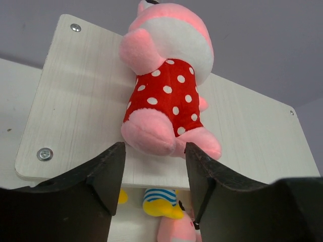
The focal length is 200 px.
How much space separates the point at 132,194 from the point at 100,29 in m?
0.366

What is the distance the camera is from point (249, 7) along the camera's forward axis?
0.426 metres

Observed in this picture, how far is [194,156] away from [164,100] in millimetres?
74

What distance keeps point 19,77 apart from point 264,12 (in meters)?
0.629

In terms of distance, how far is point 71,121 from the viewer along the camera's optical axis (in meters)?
0.189

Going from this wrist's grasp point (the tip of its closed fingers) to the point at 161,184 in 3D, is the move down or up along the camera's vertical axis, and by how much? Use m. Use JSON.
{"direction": "down", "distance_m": 0.048}

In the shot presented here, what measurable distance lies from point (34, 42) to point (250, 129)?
21.16 inches

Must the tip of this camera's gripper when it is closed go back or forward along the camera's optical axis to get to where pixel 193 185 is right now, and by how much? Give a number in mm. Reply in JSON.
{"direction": "back", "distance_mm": 39}

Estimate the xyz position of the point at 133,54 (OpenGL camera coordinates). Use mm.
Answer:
(-27, 63, -178)

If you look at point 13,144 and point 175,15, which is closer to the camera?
point 175,15

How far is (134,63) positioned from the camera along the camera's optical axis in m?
0.184

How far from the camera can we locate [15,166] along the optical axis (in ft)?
0.502

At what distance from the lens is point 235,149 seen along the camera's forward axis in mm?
294

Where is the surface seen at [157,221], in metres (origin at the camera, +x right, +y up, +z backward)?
(-0.016, -0.272, -0.543)

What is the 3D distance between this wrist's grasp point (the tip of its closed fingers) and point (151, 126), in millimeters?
17

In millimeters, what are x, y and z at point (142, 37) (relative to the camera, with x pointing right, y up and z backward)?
(-17, 76, -172)

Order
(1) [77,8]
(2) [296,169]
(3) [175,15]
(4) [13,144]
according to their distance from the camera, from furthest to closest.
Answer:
(4) [13,144] → (1) [77,8] → (2) [296,169] → (3) [175,15]

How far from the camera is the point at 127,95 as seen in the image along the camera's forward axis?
236 millimetres

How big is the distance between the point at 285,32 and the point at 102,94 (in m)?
0.498

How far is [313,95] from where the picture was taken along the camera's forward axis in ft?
2.471

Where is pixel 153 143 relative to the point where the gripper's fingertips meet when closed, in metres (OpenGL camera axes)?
(-0.002, 0.000, -0.010)

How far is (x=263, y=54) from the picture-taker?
1.809 feet

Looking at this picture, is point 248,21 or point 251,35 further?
point 251,35

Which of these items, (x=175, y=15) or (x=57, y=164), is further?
(x=175, y=15)

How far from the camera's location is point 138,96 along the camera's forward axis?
177 mm

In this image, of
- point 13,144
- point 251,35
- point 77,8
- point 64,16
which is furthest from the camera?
point 251,35

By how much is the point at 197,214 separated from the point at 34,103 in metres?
0.172
